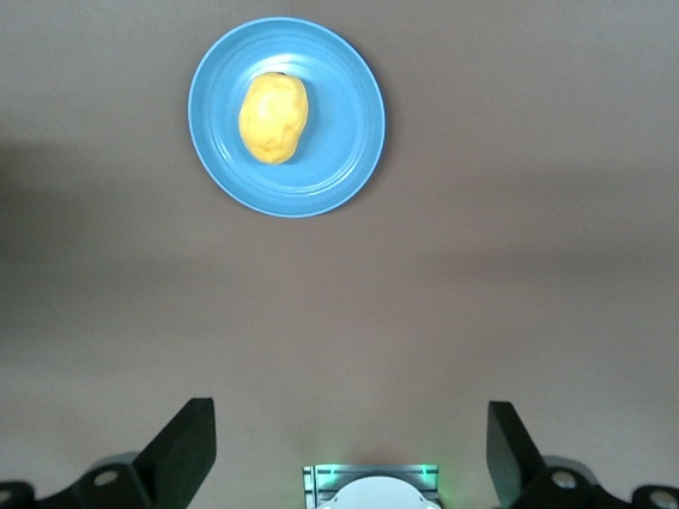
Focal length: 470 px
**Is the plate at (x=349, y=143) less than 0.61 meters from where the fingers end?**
Yes.

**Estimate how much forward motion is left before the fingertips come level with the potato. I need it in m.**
Around 0.298 meters.

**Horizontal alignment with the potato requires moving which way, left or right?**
Left.

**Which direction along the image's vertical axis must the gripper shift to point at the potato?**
Up.

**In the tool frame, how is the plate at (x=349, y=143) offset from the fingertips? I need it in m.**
Left by 0.026 meters; up by 0.125 meters; forward by 0.351 meters.

